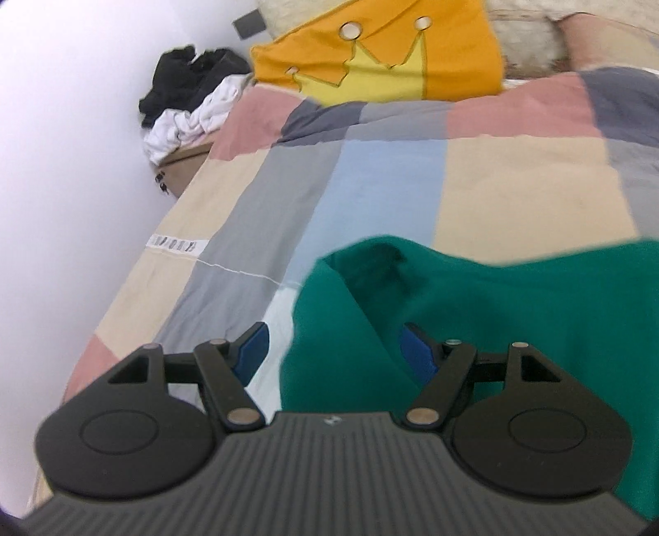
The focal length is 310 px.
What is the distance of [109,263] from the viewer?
0.799 meters

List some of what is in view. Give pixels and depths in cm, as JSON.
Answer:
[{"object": "yellow crown", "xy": [391, 84], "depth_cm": 52.8}, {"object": "garment", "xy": [515, 313], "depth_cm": 17.3}, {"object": "bedspread", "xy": [371, 186], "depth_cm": 40.1}]

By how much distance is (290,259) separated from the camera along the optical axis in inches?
14.57

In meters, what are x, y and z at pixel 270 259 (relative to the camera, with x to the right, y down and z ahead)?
(-0.084, 0.006, 0.381)

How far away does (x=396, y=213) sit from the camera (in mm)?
360

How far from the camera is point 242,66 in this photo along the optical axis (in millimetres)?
913

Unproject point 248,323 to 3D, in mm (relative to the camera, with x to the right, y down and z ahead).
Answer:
(-99, 78, 330)

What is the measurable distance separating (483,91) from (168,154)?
906mm

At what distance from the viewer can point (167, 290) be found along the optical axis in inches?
16.44

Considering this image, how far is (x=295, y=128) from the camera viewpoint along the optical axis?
0.556 meters

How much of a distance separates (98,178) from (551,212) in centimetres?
113.2

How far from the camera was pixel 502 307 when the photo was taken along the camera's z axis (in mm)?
178

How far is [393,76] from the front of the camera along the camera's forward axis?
527 mm

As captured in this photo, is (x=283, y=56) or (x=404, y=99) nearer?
(x=404, y=99)

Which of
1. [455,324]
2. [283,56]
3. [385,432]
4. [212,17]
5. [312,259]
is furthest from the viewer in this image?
[212,17]

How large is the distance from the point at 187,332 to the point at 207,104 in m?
0.758

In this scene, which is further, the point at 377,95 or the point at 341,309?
the point at 377,95

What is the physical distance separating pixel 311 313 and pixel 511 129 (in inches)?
15.31
